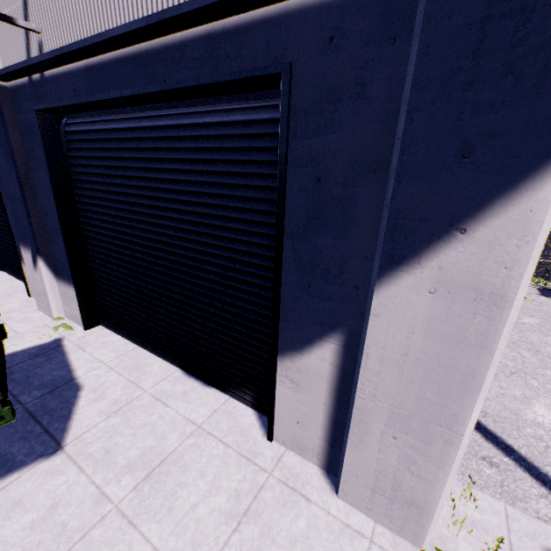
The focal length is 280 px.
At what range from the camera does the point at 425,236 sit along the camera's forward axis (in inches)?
81.0

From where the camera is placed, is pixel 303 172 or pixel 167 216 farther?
pixel 167 216

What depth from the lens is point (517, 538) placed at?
301 centimetres

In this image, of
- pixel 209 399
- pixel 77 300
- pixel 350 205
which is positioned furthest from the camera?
pixel 77 300

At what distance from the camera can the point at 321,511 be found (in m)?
3.16

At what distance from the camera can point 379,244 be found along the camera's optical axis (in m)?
2.28

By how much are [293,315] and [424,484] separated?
2007 mm

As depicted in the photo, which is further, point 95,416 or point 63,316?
point 63,316

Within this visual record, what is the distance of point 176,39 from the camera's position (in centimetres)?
297

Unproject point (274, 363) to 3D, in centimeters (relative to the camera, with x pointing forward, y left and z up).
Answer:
(348, 2, -109)

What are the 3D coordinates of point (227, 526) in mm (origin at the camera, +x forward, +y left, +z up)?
(2999, 510, -2683)

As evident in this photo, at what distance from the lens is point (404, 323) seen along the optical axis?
2.32 m

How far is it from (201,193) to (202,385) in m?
3.25

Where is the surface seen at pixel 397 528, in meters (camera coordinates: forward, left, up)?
(2.96, -1.29, -2.67)

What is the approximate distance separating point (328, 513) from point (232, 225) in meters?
3.55

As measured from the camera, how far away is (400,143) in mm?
1981

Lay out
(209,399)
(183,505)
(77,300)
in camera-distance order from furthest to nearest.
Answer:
(77,300) → (209,399) → (183,505)

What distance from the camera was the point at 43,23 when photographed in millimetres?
4102

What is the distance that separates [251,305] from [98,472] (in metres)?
2.77

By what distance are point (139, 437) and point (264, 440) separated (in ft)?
5.74

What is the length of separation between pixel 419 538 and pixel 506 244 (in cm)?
304

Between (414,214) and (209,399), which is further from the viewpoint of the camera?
(209,399)

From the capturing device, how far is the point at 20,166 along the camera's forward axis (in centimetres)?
558
